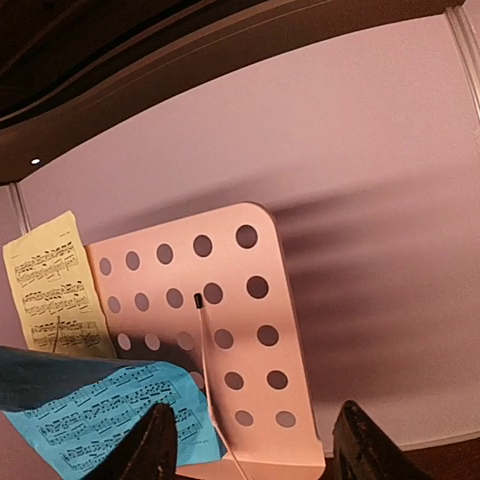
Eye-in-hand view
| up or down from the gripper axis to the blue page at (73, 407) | down |
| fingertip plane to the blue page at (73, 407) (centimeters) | 11.4 |
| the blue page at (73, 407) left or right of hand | left |
